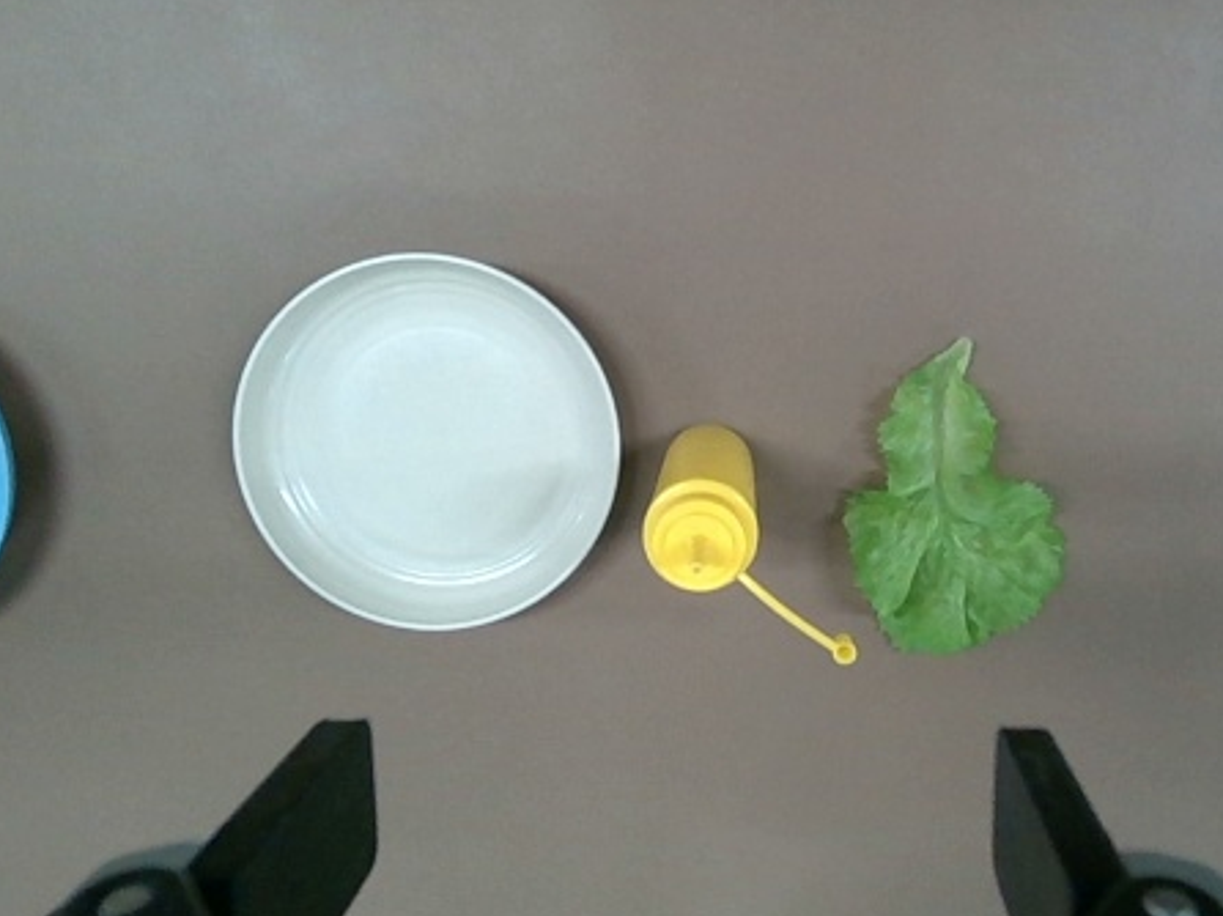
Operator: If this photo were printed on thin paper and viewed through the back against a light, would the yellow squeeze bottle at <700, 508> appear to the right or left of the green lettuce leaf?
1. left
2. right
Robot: 2
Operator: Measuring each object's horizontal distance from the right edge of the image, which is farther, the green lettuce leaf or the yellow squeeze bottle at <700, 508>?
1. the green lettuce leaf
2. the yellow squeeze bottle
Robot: 2
